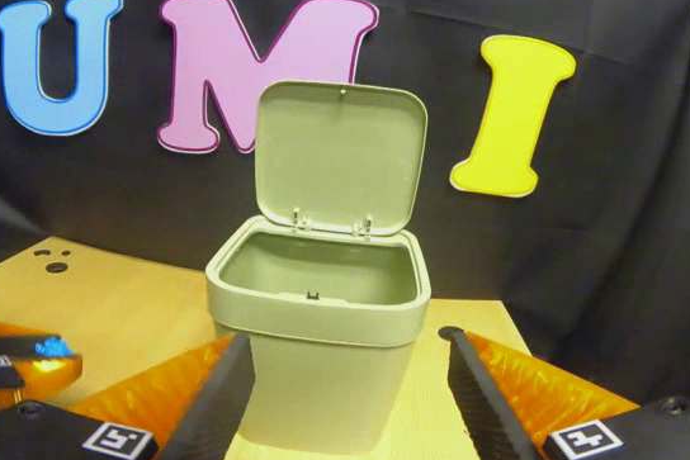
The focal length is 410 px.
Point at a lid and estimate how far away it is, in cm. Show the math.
Position in the image: (341, 133)
Opposite edges: (255, 149), (420, 164)
Apparent size = √((420 − 255)² + (164 − 149)²) = 166 px
Actual size ≈ 19.1 cm
Distance from the camera = focal length × actual size ÷ apparent size = 410 × 19.1 ÷ 166 = 47.2 cm
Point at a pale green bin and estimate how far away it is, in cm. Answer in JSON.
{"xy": [318, 275], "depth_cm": 54.5}
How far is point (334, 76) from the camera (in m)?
0.583
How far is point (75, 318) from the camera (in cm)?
56.6
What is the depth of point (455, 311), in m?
0.774
